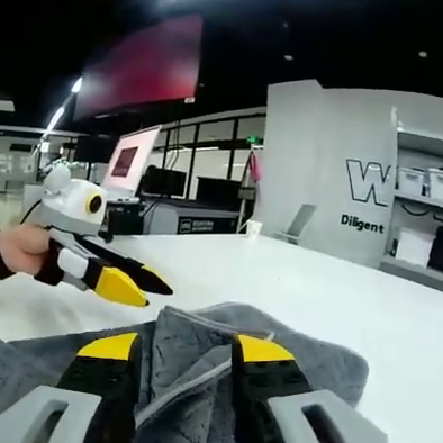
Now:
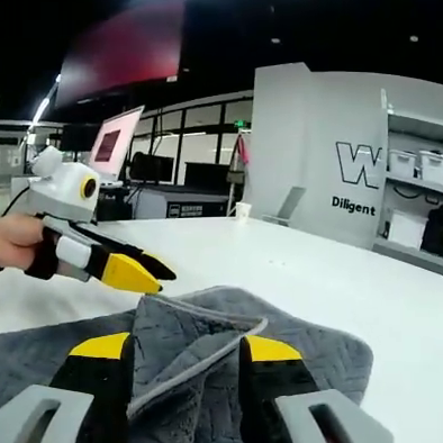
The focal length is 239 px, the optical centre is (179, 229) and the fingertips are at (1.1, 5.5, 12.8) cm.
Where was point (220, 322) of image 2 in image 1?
[232, 334]
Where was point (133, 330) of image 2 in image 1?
[154, 339]
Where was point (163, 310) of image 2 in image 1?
[181, 323]
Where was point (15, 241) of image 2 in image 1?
[26, 249]
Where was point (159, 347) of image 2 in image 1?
[176, 355]
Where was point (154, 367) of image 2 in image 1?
[173, 372]
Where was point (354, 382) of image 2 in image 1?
[350, 391]
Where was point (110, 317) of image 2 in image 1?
[131, 328]
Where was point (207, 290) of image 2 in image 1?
[219, 306]
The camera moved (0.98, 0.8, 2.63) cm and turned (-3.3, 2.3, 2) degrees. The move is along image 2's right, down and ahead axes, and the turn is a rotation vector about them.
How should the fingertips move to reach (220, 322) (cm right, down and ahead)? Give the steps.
Match in image 1: (232, 334)
Lens distortion: too large to triangulate
Depth by eye ≈ 20.0 cm
Right of the camera ≈ 3.7 cm
Down from the camera ≈ 8.3 cm
From the fingertips = (right, down, depth) − fingertips = (3.7, 8.3, 20.0) − (1.1, 5.5, 12.8) = (2.6, 2.8, 7.2) cm
Would the fingertips close on that exact spot? no
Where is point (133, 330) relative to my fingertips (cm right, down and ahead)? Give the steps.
Match in image 1: (154, 339)
Lens distortion: too large to triangulate
Depth by eye ≈ 20.5 cm
Right of the camera ≈ -4.3 cm
Down from the camera ≈ 9.4 cm
From the fingertips = (right, down, depth) − fingertips = (-4.3, 9.4, 20.5) − (1.1, 5.5, 12.8) = (-5.4, 3.9, 7.7) cm
Would the fingertips close on that exact spot? no
